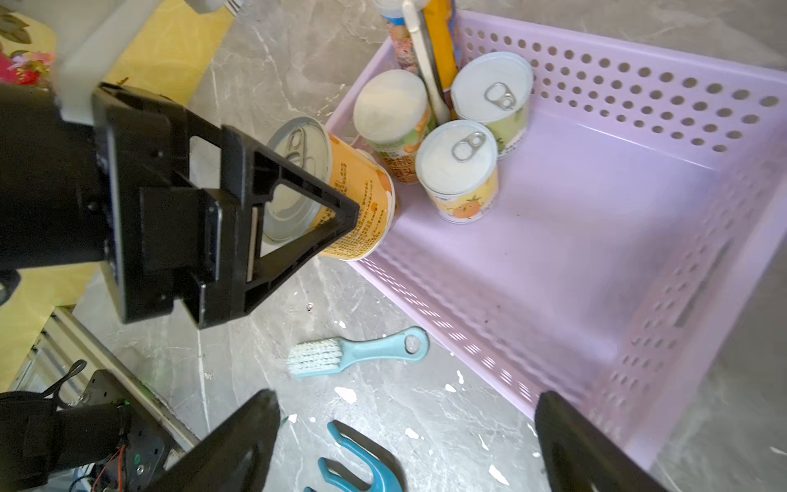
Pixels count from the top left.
how much distance between gripper fingers and the teal brush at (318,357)
Give it in millimeters.

About 230 millimetres.

Left/right offset of the lilac basket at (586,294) with respect to the end effector? Give it in millimeters.

Approximately 163 millimetres right.

would 70 millimetres of forward travel leave the gripper short of the lilac basket
Reply YES or NO.

YES

